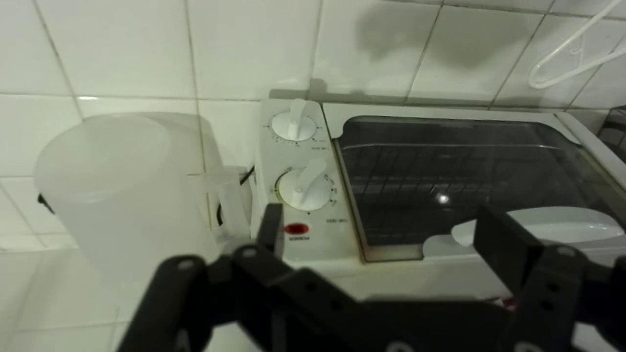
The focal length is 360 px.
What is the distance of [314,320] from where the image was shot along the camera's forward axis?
0.082 m

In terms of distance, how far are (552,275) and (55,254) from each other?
23.51 inches

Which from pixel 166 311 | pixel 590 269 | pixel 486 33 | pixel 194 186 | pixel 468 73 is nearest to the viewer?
pixel 166 311

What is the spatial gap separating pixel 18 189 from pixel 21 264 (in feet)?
0.440

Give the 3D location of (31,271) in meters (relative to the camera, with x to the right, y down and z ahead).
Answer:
(-0.381, 0.127, 0.484)

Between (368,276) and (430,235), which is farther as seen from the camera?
(430,235)

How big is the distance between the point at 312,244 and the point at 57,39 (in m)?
0.277

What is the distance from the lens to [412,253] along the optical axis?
0.850ft

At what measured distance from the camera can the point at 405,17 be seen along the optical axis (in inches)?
13.21

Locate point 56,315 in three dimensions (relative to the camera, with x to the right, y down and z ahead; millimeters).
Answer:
(-320, 172, 447)

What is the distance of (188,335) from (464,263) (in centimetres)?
22.9

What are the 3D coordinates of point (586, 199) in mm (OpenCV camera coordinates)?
(255, 20, 336)

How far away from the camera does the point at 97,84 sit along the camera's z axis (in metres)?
0.339

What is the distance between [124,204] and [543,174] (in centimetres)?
39.8

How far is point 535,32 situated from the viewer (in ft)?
1.207

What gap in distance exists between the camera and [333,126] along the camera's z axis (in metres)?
0.352

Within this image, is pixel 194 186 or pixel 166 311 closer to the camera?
pixel 166 311

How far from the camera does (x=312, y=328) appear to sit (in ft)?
0.269

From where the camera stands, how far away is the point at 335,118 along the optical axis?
360 mm

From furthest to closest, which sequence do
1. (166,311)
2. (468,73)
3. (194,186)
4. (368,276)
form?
1. (194,186)
2. (468,73)
3. (368,276)
4. (166,311)

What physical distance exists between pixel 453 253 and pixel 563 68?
11.65 inches

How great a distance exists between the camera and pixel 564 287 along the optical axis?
9.2 cm

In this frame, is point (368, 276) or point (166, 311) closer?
point (166, 311)
